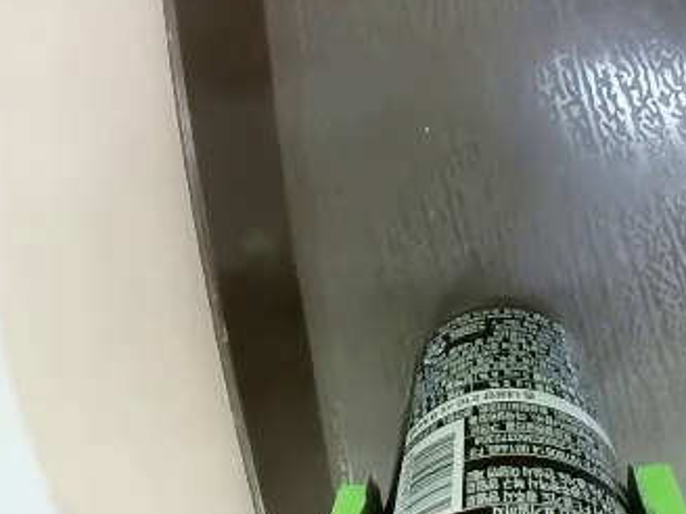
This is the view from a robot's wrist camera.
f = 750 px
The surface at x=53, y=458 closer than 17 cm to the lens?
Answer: no
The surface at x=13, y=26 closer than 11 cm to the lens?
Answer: no
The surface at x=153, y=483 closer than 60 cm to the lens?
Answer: yes
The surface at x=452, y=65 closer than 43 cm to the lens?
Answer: yes
